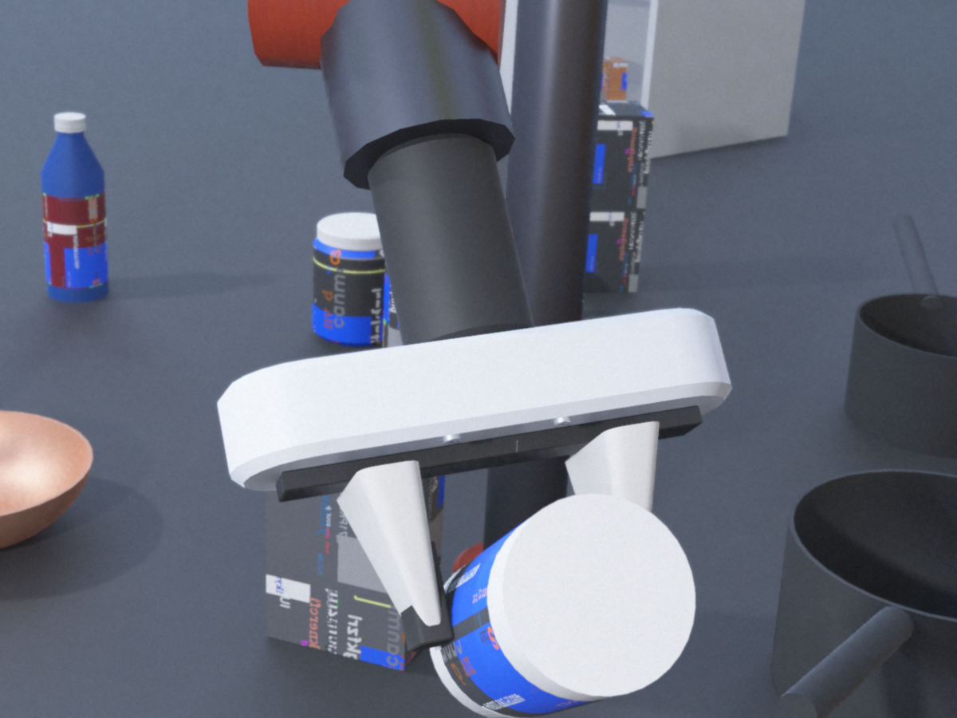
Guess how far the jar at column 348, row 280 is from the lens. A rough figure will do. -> Roughly 148 centimeters.
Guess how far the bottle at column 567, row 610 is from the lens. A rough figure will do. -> Roughly 38 centimeters.
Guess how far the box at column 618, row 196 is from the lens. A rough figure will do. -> Roughly 166 centimeters.
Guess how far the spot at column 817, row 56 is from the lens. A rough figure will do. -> Roughly 309 centimeters.
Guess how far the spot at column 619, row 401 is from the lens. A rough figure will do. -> Roughly 45 centimeters.
